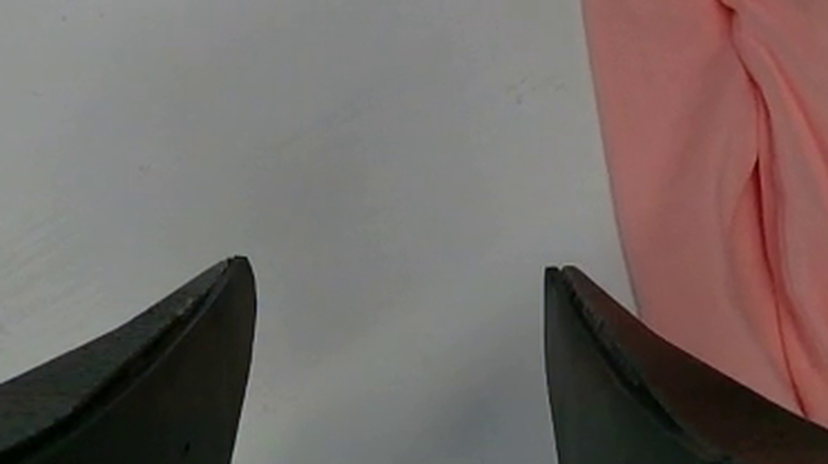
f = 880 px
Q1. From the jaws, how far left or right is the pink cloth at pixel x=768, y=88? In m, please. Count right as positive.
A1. 0.164

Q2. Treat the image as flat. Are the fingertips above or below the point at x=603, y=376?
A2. above

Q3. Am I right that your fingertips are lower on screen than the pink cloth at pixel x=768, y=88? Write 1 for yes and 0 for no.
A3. 1

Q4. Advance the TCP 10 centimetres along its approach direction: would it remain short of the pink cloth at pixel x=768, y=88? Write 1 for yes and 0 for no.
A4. 1

